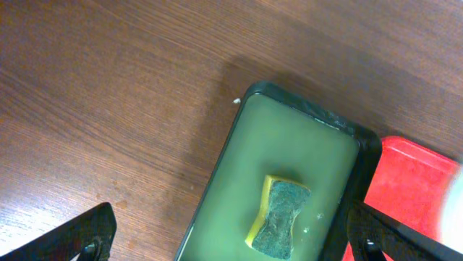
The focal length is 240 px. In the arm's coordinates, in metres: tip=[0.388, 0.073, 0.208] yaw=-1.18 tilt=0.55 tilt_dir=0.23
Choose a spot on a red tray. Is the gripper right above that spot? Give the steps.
Red tray: pixel (415, 172)
Spot straight below the gripper: (216, 171)
Offset right in the picture ≈ 0.289 m
Offset up in the picture ≈ -0.004 m
Picture right, in the arm's axes = (cos(yaw), sin(yaw)) = (cos(-1.18), sin(-1.18)) = (0.381, -0.925)
Picture up, in the arm's axes = (-sin(yaw), cos(yaw)) = (0.925, 0.381)
Move = offset right × picture right + offset up × picture up = 0.289 × (0.381, -0.925) + (-0.004) × (0.925, 0.381) = (0.106, -0.269) m
Target = tip + move = (0.388, 0.073) + (0.106, -0.269) = (0.494, -0.196) m
Length of the move = √(0.106² + (-0.269)²) = 0.289 m
Lined up (within 0.02 m)? 0.289 ≥ 0.02, so no
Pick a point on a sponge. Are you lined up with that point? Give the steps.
Sponge: pixel (285, 194)
Spot straight below the gripper: (216, 171)
Offset right in the picture ≈ 0.085 m
Offset up in the picture ≈ -0.027 m
Picture right, in the arm's axes = (cos(yaw), sin(yaw)) = (cos(-1.18), sin(-1.18)) = (0.381, -0.925)
Picture up, in the arm's axes = (-sin(yaw), cos(yaw)) = (0.925, 0.381)
Move = offset right × picture right + offset up × picture up = 0.085 × (0.381, -0.925) + (-0.027) × (0.925, 0.381) = (0.007, -0.089) m
Target = tip + move = (0.388, 0.073) + (0.007, -0.089) = (0.395, -0.016) m
Length of the move = √(0.007² + (-0.089)²) = 0.089 m
Lined up (within 0.02 m)? 0.089 ≥ 0.02, so no
